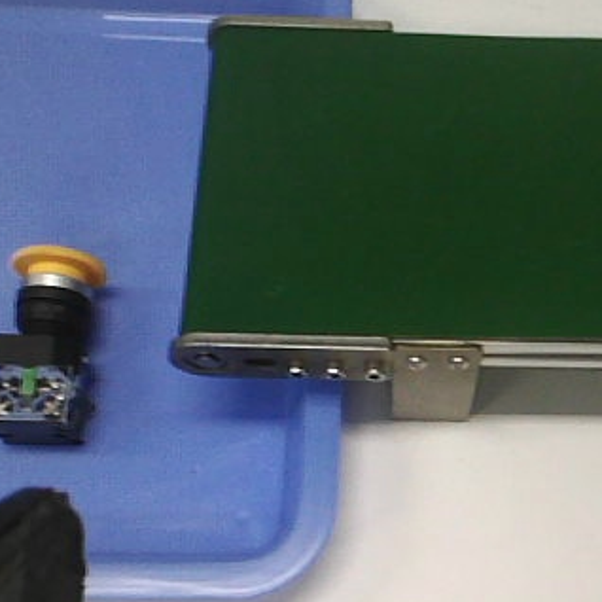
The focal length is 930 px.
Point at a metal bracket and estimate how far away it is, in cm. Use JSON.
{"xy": [434, 383], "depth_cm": 36.1}
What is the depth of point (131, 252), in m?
0.42
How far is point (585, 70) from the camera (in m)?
0.40
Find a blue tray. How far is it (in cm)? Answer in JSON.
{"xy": [14, 78], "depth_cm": 46.5}
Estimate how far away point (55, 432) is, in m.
0.36
